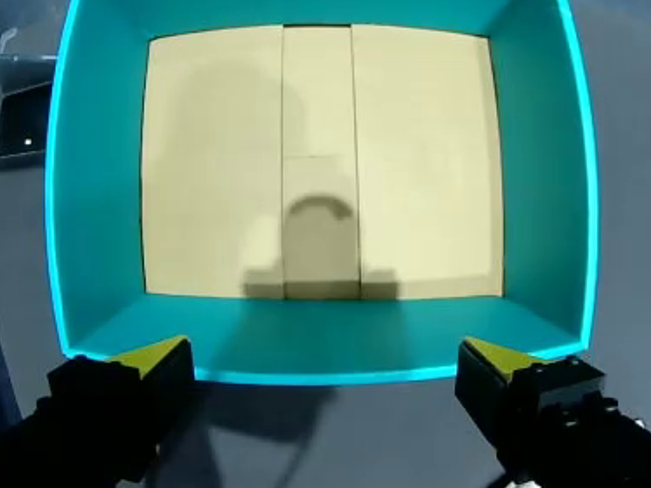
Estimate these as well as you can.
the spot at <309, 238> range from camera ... 0.334 m.
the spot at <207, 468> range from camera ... 0.367 m.
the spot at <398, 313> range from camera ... 0.301 m.
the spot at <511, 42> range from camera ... 0.266 m.
